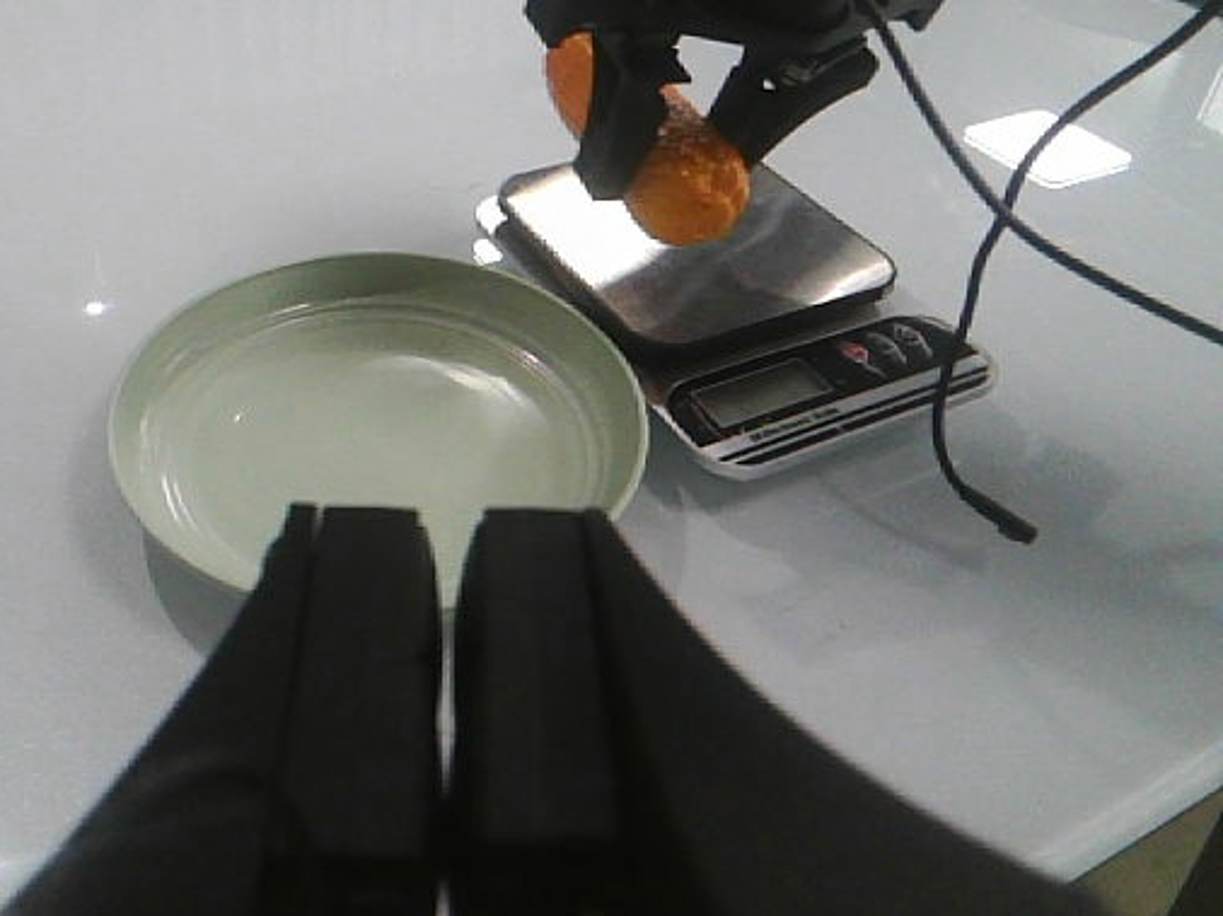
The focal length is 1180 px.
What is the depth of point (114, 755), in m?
0.352
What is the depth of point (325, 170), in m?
0.633
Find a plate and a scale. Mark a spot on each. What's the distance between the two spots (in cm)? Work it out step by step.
Plate: pixel (397, 380), depth ≈ 48.2 cm
Scale: pixel (757, 337), depth ≈ 48.1 cm
Gap in the image plane ≈ 14.7 cm
Depth gap = 48.2 - 48.1 = 0.1 cm
Straight-line distance = √(gap in the image plane² + depth gap²) = √(14.7² + 0.1²) = 14.7 cm
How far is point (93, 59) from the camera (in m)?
0.729
